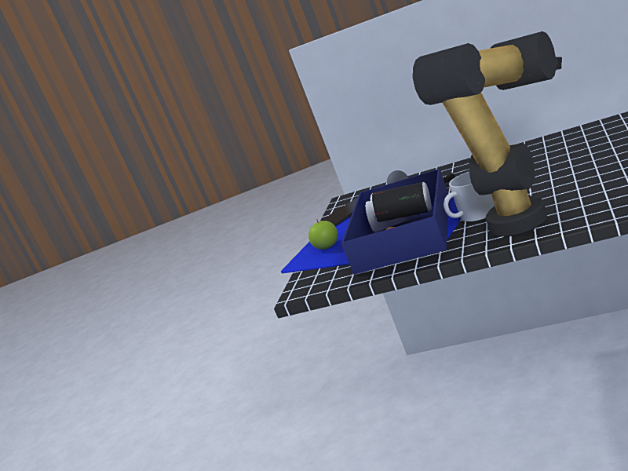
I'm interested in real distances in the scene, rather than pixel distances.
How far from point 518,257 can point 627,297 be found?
1008 mm

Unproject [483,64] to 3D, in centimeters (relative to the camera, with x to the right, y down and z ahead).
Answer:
(29.8, -30.1, 133.3)

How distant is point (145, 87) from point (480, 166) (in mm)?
4007

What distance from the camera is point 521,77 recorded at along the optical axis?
1.396 meters

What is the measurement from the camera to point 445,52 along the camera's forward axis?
1.308 meters

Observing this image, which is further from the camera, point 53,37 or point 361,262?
point 53,37

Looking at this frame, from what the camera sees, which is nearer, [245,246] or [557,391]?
[557,391]

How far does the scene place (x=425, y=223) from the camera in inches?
59.15

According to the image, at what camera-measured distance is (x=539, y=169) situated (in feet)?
5.717

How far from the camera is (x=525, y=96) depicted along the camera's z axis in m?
2.079

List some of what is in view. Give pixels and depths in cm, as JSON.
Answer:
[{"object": "can", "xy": [400, 202], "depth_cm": 162.0}]

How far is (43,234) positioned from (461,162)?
4.089 metres

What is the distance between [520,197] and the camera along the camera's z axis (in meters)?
1.460

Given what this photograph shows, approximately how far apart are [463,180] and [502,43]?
33.1 centimetres

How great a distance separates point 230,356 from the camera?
9.814 ft

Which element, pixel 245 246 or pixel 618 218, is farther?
pixel 245 246

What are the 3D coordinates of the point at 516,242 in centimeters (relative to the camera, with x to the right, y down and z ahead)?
(38.4, 1.4, 143.3)

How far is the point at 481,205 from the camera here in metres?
1.583
